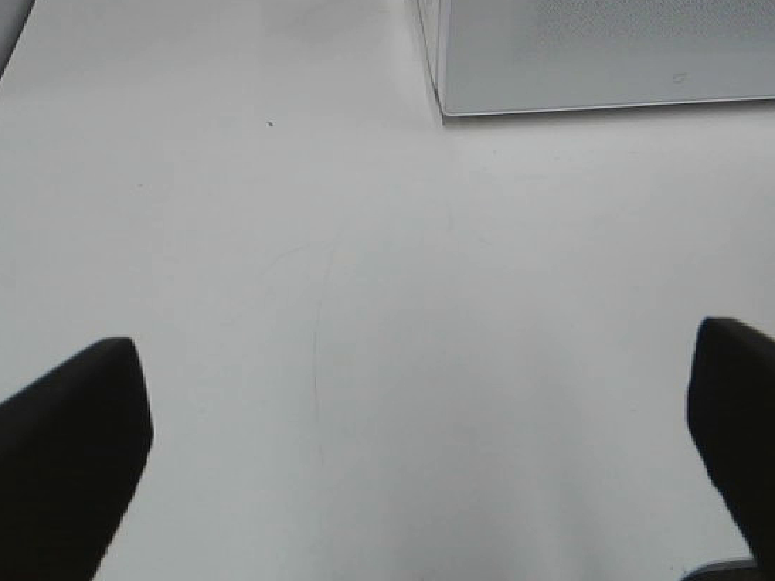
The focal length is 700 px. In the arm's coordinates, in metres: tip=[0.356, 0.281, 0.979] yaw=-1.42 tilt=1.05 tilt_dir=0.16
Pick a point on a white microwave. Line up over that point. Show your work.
White microwave: at (541, 20)
Where the gripper would land: below the picture
Error right in the picture ≈ 0.082 m
Error up in the picture ≈ 0.356 m
Picture right, in the arm's axes = (cos(yaw), sin(yaw)) = (cos(-1.42), sin(-1.42)) = (0.150, -0.989)
Picture up, in the arm's axes = (-sin(yaw), cos(yaw)) = (0.989, 0.150)
Move = error right × picture right + error up × picture up = 0.082 × (0.150, -0.989) + 0.356 × (0.989, 0.150) = (0.364, -0.028) m
Goal = tip + move = (0.356, 0.281) + (0.364, -0.028) = (0.720, 0.253) m
Distance to move = √(0.364² + (-0.028)²) = 0.365 m
Lined up before the move (within 0.02 m)? 0.365 ≥ 0.02, so no
